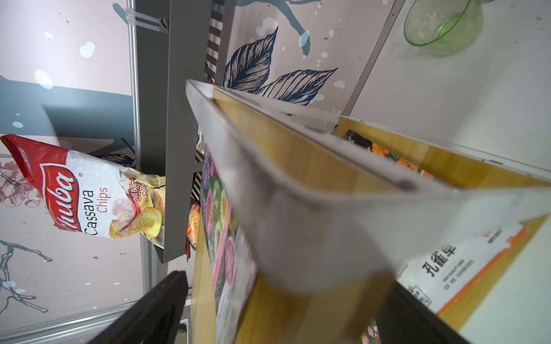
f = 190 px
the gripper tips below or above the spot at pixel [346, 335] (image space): above
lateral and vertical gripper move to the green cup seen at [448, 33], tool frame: 21.5 cm to the right, 12.3 cm up
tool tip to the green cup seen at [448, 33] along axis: 22.7 cm
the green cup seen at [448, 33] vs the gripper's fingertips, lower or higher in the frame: higher
